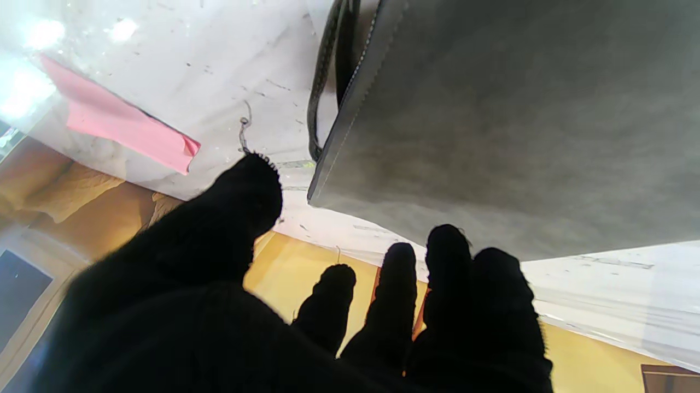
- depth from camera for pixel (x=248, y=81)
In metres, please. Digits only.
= 0.167
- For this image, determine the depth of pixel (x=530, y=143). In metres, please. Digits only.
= 0.122
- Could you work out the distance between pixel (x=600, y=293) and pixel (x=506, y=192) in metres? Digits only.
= 0.206
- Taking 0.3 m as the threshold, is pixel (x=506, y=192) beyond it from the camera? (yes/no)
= No.
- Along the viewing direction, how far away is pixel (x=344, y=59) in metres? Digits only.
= 0.125
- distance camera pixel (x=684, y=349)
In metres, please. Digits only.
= 0.322
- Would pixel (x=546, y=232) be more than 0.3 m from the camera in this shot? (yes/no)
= No.
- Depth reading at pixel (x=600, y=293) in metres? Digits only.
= 0.270
